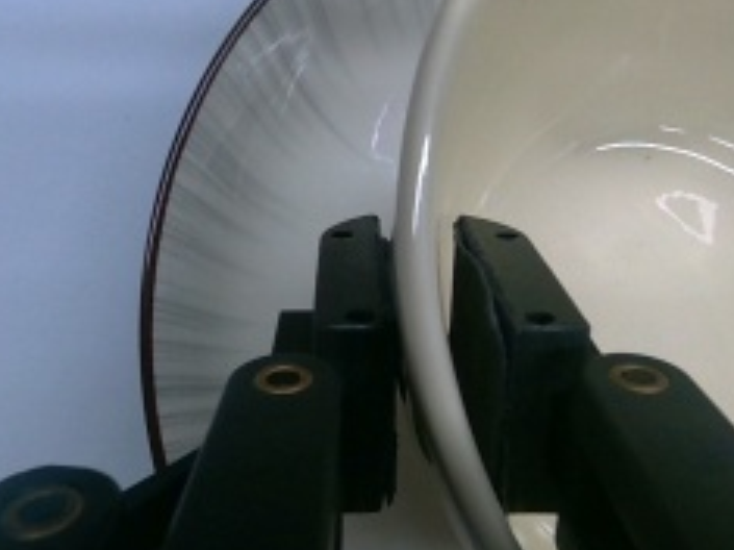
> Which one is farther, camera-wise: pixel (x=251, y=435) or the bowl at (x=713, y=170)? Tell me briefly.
The bowl at (x=713, y=170) lies farther out.
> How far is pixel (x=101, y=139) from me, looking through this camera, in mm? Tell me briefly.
I'd estimate 133 mm.
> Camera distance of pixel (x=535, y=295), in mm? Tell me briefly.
84 mm, roughly.
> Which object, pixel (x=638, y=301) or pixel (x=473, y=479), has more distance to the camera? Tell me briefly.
Pixel (x=638, y=301) is the more distant one.
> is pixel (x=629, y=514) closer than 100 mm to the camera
Yes.
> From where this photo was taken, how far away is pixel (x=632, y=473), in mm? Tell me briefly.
Depth: 61 mm.
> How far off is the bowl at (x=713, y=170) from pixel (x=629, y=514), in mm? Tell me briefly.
It's about 108 mm.
